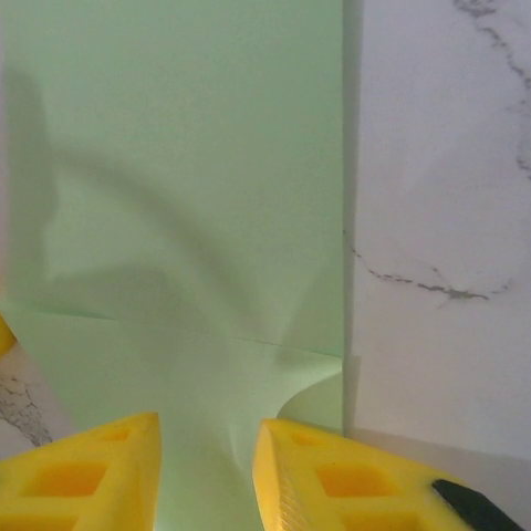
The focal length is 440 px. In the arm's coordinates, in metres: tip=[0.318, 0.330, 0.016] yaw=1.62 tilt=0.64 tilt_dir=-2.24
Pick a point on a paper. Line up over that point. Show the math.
Paper: at (175, 282)
Where the gripper would land: (225, 428)
Offset right in the image ≈ -0.012 m
Offset up in the image ≈ 0.033 m
Image right, in the arm's axes = (cos(yaw), sin(yaw)) = (cos(1.62), sin(1.62)) = (-0.049, 0.999)
Image up, in the arm's axes = (-sin(yaw), cos(yaw)) = (-0.999, -0.049)
Move = offset right × image right + offset up × image up = -0.012 × (-0.049, 0.999) + 0.033 × (-0.999, -0.049) = (-0.032, -0.014) m
Target = tip + move = (0.318, 0.330) + (-0.032, -0.014) = (0.286, 0.316) m
Length of the move = √((-0.032)² + (-0.014)²) = 0.035 m
Lined up to begin with (within 0.02 m)? 0.035 ≥ 0.02, so no
